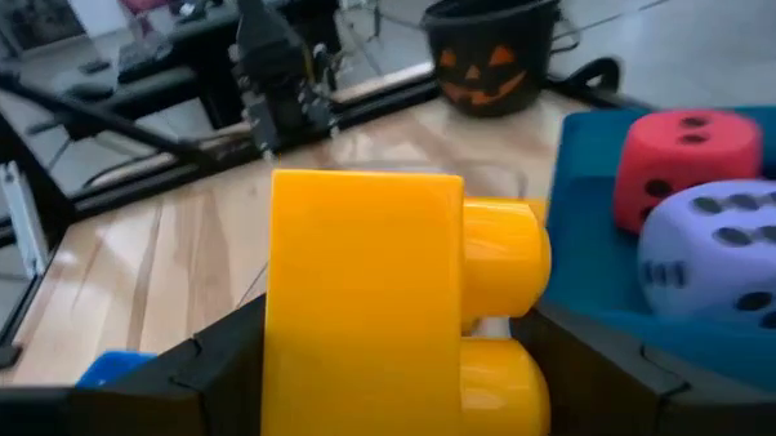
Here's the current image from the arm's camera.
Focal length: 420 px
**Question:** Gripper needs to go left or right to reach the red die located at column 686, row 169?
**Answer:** right

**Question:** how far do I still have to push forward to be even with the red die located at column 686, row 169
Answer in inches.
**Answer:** 7.7

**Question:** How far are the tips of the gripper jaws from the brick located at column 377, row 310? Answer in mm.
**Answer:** 33

